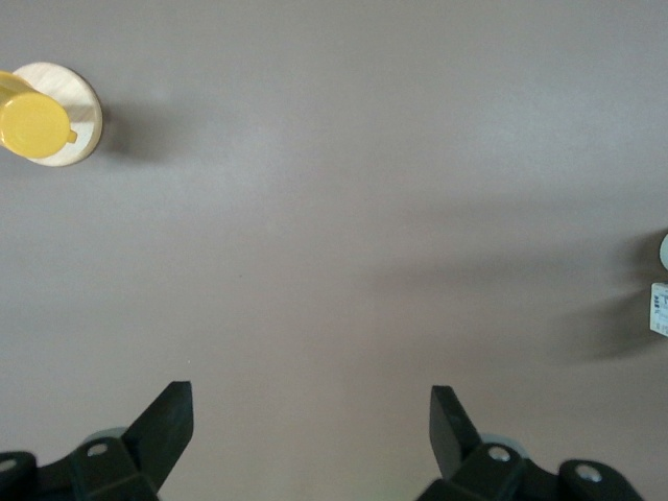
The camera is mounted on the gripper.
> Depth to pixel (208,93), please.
21.0 in
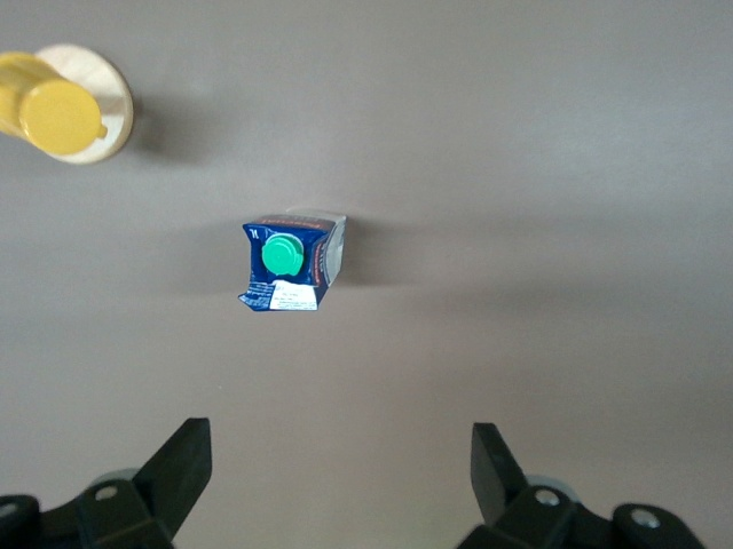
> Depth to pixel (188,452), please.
5.3 in
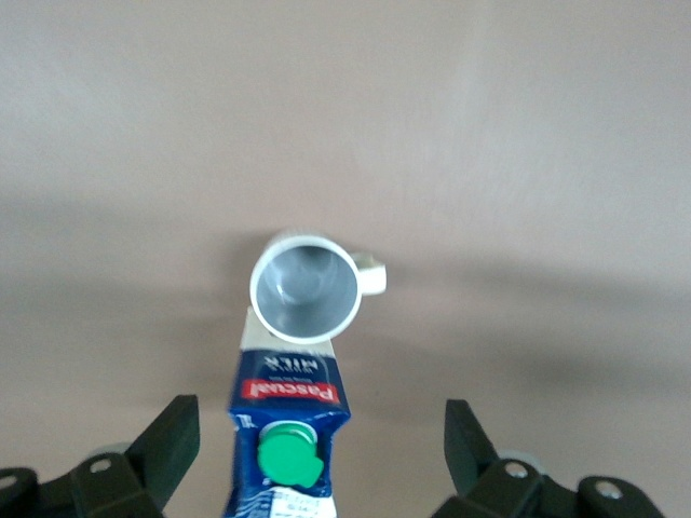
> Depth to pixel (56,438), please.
15.9 in
